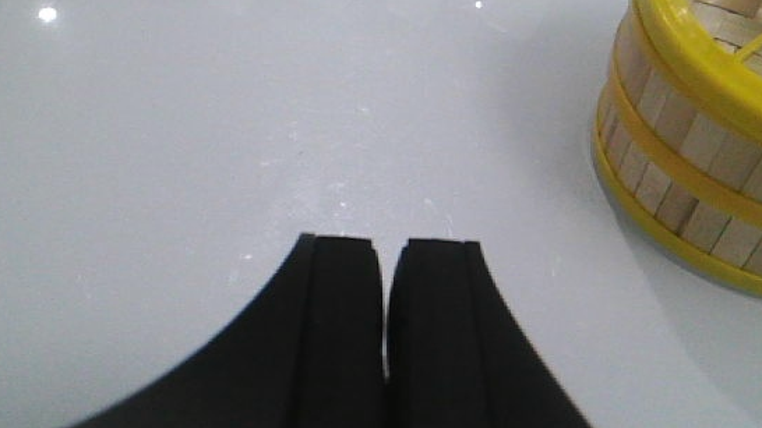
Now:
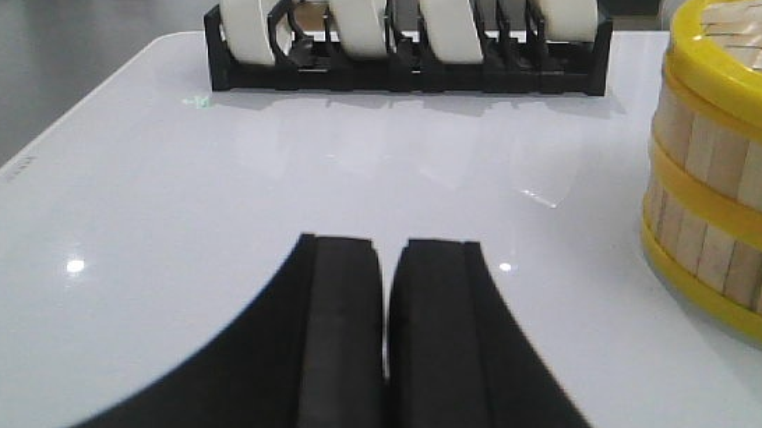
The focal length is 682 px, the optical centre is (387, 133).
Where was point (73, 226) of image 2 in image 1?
[44, 129]
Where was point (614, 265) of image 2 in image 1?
[563, 171]
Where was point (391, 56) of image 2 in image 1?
out of view
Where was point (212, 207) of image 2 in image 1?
[180, 102]
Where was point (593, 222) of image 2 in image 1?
[550, 117]
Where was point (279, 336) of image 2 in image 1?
on the gripper
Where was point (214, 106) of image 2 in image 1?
out of view
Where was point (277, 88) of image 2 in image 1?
out of view
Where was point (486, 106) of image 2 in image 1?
out of view
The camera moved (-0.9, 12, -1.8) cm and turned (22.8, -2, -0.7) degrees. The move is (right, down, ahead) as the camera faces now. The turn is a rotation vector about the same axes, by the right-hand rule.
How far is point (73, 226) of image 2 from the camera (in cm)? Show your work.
Same point in image 1: (44, 129)
Lens distortion: small
Without the rotation = (44, 129) rotated by (-22.8, 2, 0.7) degrees = (46, 408)
Shift in y = 408 - 226 = 182 px
Pixels from centre = 408 - 133 = 275 px
Depth = (focal length * move down - pixels from centre * move ahead) / shift = (682 * 12 - 275 * (-1.8)) / 182 = (8184 - (-495)) / 182 = 8679 / 182 = 47.7 cm
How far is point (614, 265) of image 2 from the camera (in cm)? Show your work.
Same point in image 1: (563, 171)
Lens distortion: small
Without the rotation = (563, 171) rotated by (-22.8, 2, 0.7) degrees = (608, 470)
Shift in y = 470 - 265 = 205 px
Pixels from centre = 470 - 133 = 337 px
Depth = (focal length * move down - pixels from centre * move ahead) / shift = (682 * 12 - 337 * (-1.8)) / 205 = (8184 - (-606.6)) / 205 = 8790.6 / 205 = 42.9 cm
